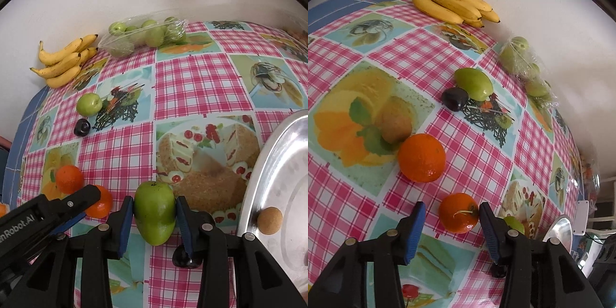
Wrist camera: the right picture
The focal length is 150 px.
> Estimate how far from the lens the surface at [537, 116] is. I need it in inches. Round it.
Approximately 11 inches.
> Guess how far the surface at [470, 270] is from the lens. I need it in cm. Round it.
13 centimetres from the camera.
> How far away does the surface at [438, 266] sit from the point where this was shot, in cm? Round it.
Around 11 centimetres.
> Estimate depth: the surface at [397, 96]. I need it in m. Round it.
Maybe 0.14 metres.
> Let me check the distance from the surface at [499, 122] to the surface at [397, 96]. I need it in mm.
Approximately 144 millimetres.
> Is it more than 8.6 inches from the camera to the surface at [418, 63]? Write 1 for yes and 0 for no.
0
